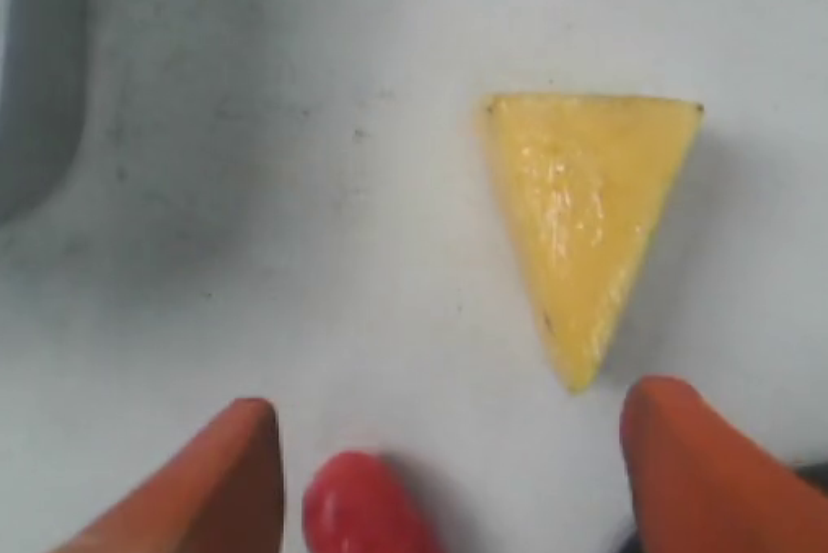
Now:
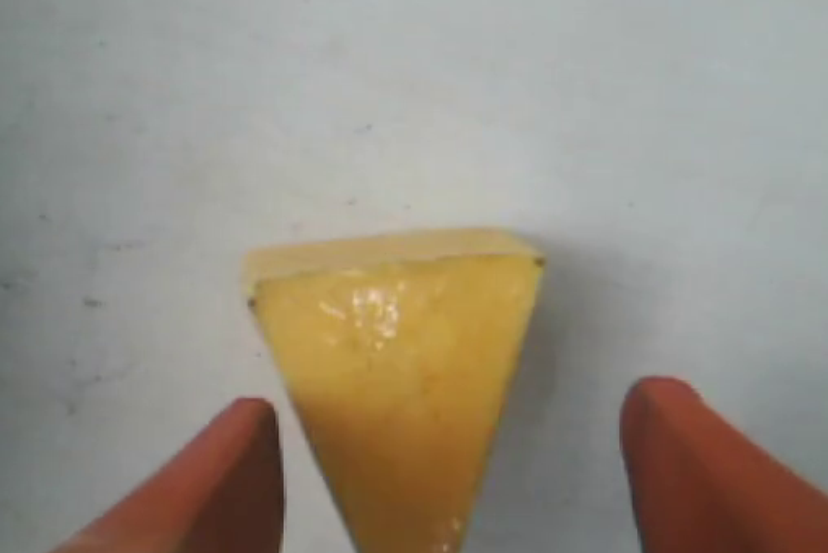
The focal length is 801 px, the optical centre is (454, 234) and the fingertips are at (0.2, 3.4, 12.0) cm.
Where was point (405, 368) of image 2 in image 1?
[592, 175]
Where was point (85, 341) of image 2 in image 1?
[351, 162]
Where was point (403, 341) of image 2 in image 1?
[593, 155]
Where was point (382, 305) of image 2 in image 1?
[580, 126]
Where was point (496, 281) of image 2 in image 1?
[665, 119]
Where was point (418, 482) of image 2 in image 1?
[592, 259]
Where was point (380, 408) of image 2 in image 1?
[571, 201]
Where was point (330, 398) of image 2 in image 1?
[536, 188]
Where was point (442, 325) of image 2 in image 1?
[623, 146]
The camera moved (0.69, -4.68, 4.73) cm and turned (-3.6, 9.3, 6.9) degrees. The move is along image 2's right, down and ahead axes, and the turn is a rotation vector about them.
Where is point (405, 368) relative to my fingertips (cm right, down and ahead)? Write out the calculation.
Same point in image 1: (592, 175)
Lens distortion: small
Corrected for the turn = (592, 175) rotated by (3.6, -9.3, -6.9) degrees = (450, 117)
Disparity in y = 117 − 368 = -251 px
Pixels from centre = 117 − 234 = -117 px
Depth = (focal length × move down − pixels from centre × move ahead) / disparity = (801 × (-4.68) − (-117) × 4.73) / (-251) = (-3748.68 − (-553.41)) / (-251) = -3195.27 / (-251) = 12.7 cm
Right of the camera = (x − centre x) × depth / focal length = (405 − 454) × 12.7 / 801 = -0.8 cm
Down from the camera = (y − centre y) × depth / focal length = (368 − 234) × 12.7 / 801 = 2.1 cm
Offset = (right, down, depth) − fingertips = (-0.8, 2.1, 12.7) − (0.2, 3.4, 12.0) = (-1.0, -1.3, 0.7) cm
Is that point where the fingertips would close? maybe
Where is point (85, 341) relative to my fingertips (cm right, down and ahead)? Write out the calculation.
Same point in image 1: (351, 162)
Lens distortion: small
Corrected for the turn = (351, 162) rotated by (3.6, -9.3, -6.9) degrees = (202, 129)
Disparity in y = 129 − 341 = -212 px
Pixels from centre = 129 − 234 = -105 px
Depth = (focal length × move down − pixels from centre × move ahead) / disparity = (801 × (-4.68) − (-105) × 4.73) / (-212) = (-3748.68 − (-496.65)) / (-212) = -3252.03 / (-212) = 15.3 cm
Right of the camera = (x − centre x) × depth / focal length = (85 − 454) × 15.3 / 801 = -7.0 cm
Down from the camera = (y − centre y) × depth / focal length = (341 − 234) × 15.3 / 801 = 2.0 cm
Offset = (right, down, depth) − fingertips = (-7.0, 2.0, 15.3) − (0.2, 3.4, 12.0) = (-7.2, -1.4, 3.3) cm
Is that point where the fingertips would close? no
